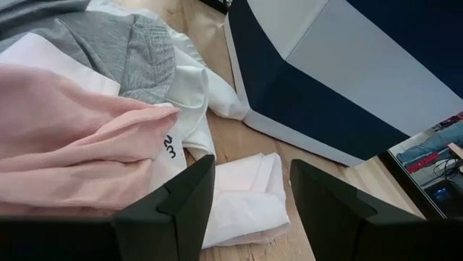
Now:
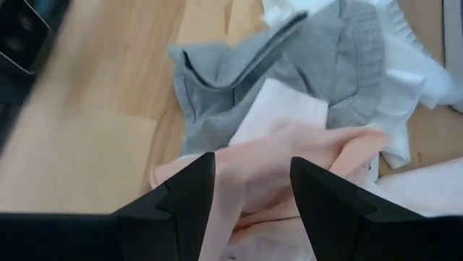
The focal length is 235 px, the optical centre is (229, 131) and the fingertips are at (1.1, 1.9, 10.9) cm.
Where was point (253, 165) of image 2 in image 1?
out of view
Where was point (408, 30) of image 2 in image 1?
[200, 58]
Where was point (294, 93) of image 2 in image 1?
[69, 59]
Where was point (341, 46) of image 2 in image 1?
[133, 42]
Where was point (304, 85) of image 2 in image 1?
[87, 60]
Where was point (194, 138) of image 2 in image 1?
out of view
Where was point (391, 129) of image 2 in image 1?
[190, 121]
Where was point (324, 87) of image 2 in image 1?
[116, 71]
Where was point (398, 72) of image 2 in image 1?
[184, 66]
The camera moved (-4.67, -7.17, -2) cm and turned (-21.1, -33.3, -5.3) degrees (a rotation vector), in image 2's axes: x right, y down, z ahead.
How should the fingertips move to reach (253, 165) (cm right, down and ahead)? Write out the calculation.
Match in image 1: out of view, so can't triangulate
Depth: about 12.5 cm
Right of the camera = (x - centre x) * depth / focal length = (253 - 229) * 12.5 / 235 = 1.3 cm
Down from the camera = (y - centre y) * depth / focal length = (165 - 131) * 12.5 / 235 = 1.8 cm
Offset = (right, down, depth) - fingertips = (1.3, 1.8, 12.5) - (1.1, 1.9, 10.9) = (0.2, -0.1, 1.6) cm
Would the fingertips close on that exact spot? no
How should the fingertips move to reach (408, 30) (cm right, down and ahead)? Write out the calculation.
Match in image 1: (200, 58)
Lens distortion: small
With the camera's turn undone = (200, 58) rotated by (21.1, 33.3, 5.3) degrees = (373, -72)
Parallax in y = -72 - 30 = -102 px
Pixels from centre = -72 - 131 = -203 px
Depth = (focal length * move down - pixels from centre * move ahead) / parallax = (235 * (-7.17) - (-203) * (-2)) / (-102) = (-1684.95 - 406) / (-102) = -2090.95 / (-102) = 20.5 cm
Right of the camera: about 15.9 cm
Down from the camera: about -8.9 cm
Offset = (right, down, depth) - fingertips = (15.9, -8.9, 20.5) - (1.1, 1.9, 10.9) = (14.8, -10.8, 9.6) cm
Would the fingertips close on that exact spot? no
